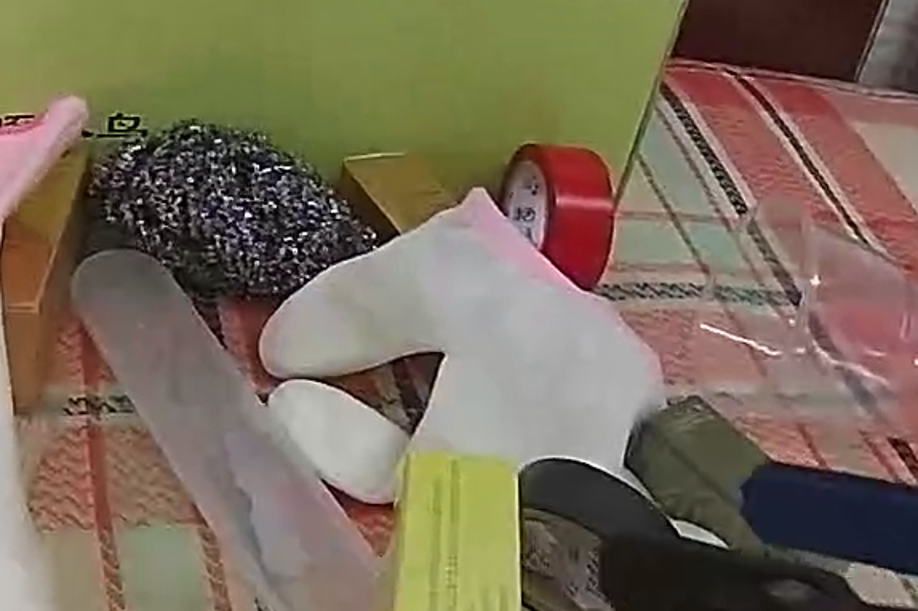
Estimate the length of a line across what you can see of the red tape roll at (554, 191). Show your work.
True size ≈ 4.1 cm
Edges: (519, 150), (611, 248)
Apparent size = sqrt((611 - 519)^2 + (248 - 150)^2) = 134 px
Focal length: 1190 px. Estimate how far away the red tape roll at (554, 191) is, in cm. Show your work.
Distance = focal length * true size / apparent size = 1190 * 4.1 / 134 = 36.4 cm
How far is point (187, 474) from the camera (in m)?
0.275
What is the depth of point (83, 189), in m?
0.310
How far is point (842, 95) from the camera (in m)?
0.543
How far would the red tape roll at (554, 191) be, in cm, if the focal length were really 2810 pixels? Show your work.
Distance = focal length * true size / apparent size = 2810 * 4.1 / 134 = 86.0 cm
